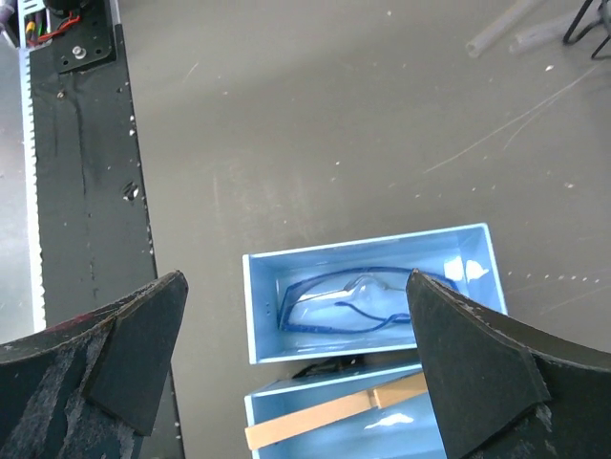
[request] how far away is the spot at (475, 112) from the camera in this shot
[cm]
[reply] Approximately 34.0 centimetres
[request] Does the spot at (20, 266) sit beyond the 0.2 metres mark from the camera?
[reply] Yes
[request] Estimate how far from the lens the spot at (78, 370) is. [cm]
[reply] Approximately 7.8 centimetres
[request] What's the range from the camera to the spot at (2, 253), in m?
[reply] Approximately 0.379 metres
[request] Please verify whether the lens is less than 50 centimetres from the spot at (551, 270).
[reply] Yes
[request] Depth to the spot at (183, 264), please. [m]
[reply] Approximately 0.351 metres
